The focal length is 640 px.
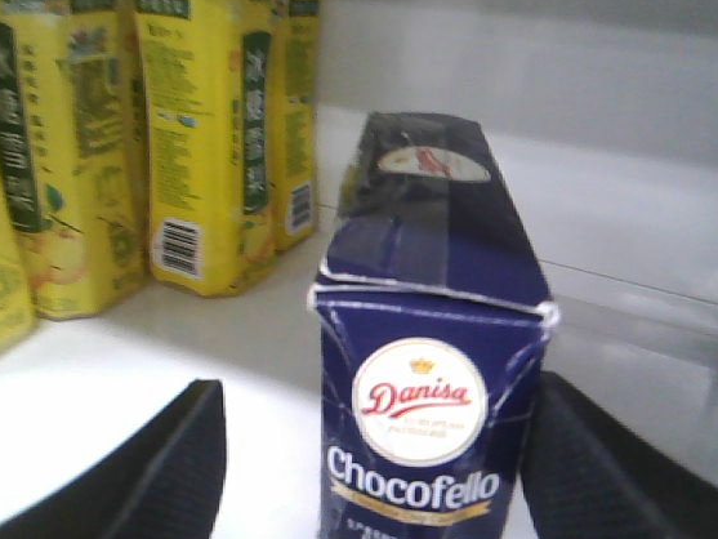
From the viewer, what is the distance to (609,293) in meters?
0.38

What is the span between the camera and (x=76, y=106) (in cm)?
28.0

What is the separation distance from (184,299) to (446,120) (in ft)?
0.61

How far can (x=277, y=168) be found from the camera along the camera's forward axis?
1.216 feet

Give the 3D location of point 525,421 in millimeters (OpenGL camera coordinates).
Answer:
(29, -26, -110)

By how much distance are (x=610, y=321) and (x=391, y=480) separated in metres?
0.29

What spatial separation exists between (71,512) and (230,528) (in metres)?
0.15

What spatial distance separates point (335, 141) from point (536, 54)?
13.6 centimetres

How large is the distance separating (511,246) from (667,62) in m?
0.26

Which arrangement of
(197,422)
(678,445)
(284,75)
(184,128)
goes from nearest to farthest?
1. (197,422)
2. (678,445)
3. (184,128)
4. (284,75)

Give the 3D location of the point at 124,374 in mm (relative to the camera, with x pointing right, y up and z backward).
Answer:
(-103, -46, -281)

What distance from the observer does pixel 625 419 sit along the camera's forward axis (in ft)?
0.92

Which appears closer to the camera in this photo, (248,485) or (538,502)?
(538,502)

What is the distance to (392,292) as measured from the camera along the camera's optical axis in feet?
0.34

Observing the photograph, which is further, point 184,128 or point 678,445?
point 184,128

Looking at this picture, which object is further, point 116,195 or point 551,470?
point 116,195

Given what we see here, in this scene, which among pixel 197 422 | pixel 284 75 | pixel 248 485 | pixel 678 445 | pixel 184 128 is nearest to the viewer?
pixel 197 422

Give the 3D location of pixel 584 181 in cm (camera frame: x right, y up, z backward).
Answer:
(12.9, 5.1, -36.1)

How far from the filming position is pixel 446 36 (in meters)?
0.37

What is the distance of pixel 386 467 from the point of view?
0.363 feet

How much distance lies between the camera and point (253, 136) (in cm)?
33.0

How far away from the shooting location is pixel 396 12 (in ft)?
1.22
